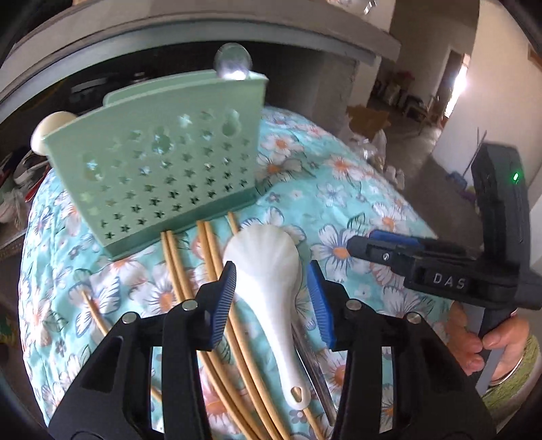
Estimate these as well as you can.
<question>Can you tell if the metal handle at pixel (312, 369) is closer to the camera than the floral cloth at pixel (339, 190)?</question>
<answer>Yes</answer>
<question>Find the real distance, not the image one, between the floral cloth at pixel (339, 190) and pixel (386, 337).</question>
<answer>Approx. 21.5 cm</answer>
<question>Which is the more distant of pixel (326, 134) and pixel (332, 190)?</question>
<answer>Pixel (326, 134)</answer>
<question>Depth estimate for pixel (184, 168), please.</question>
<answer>Approx. 16.0 cm</answer>
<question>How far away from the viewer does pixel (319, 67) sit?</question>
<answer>Approx. 40.0 cm</answer>
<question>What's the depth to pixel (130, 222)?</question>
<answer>Approx. 15.7 cm</answer>
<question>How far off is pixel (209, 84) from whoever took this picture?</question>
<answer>Approx. 12.2 cm</answer>
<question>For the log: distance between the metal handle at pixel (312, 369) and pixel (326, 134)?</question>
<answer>Approx. 38.6 cm</answer>
